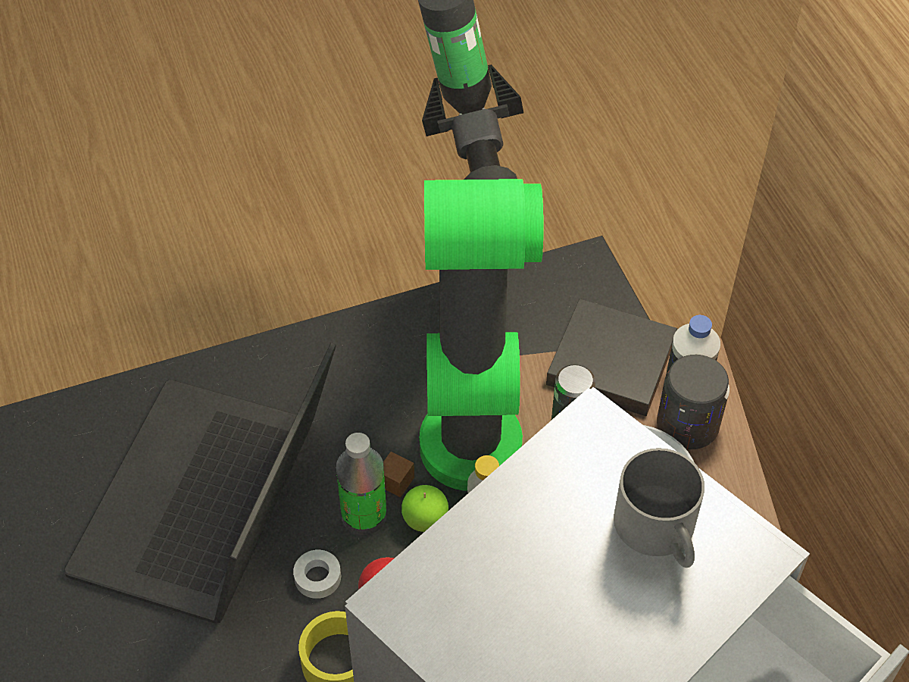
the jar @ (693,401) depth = 6.4 ft
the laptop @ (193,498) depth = 6.5 ft
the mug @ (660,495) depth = 5.3 ft
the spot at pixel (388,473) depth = 6.5 ft
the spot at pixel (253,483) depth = 6.6 ft
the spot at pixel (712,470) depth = 6.7 ft
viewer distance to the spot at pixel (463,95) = 7.2 ft
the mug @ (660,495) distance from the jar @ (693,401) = 1.2 ft
